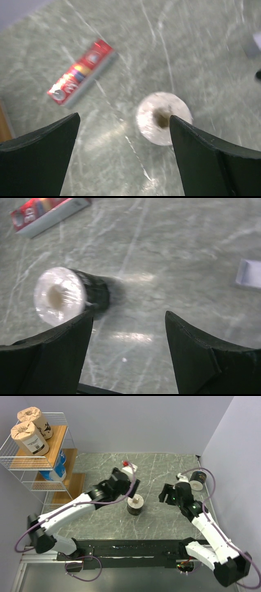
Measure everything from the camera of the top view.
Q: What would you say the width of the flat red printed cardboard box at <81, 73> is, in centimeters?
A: The flat red printed cardboard box at <81, 73> is roughly 6.7cm across.
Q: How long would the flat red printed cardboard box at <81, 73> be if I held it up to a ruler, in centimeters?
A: Based on the photo, the length of the flat red printed cardboard box at <81, 73> is estimated at 19.6cm.
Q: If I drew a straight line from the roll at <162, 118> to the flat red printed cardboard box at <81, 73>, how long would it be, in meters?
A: The distance from the roll at <162, 118> to the flat red printed cardboard box at <81, 73> is 0.236m.
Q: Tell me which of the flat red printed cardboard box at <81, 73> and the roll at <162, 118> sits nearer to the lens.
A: Between the flat red printed cardboard box at <81, 73> and the roll at <162, 118>, the one that comes first in depth is the roll.
